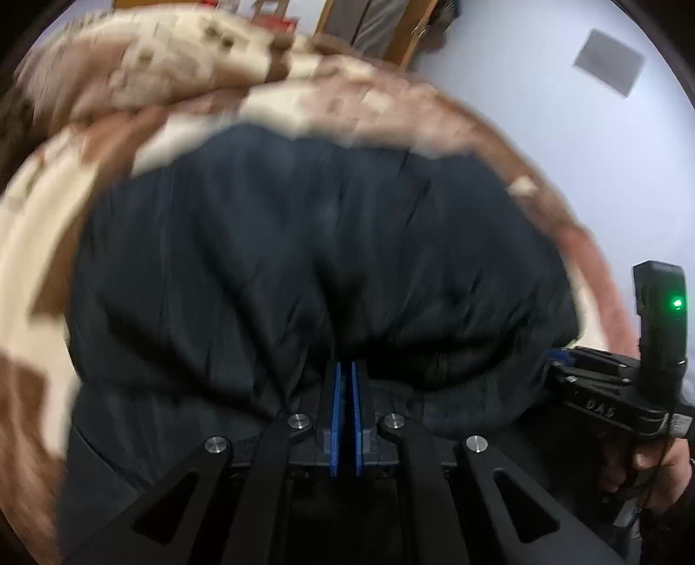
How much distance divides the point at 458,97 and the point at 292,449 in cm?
228.6

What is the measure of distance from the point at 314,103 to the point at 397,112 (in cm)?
20.9

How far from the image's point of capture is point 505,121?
115.6 centimetres

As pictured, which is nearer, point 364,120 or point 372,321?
point 372,321

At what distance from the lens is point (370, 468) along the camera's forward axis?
0.06 meters

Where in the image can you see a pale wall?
[542, 87]

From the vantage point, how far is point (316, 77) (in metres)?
0.51

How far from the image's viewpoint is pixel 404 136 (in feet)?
1.39

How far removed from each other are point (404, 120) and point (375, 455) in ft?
2.03

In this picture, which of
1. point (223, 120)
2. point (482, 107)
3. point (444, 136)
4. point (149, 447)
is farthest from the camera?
point (482, 107)

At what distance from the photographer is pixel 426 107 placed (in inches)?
24.00

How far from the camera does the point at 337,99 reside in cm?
45.6

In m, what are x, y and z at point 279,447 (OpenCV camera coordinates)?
(-0.018, 0.040, 0.063)

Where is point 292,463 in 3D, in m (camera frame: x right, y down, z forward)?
(-0.014, 0.044, 0.060)

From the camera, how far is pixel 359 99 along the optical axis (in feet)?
1.60

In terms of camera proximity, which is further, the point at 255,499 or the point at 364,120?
the point at 364,120

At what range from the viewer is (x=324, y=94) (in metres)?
0.46

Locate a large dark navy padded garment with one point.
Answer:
(303, 239)
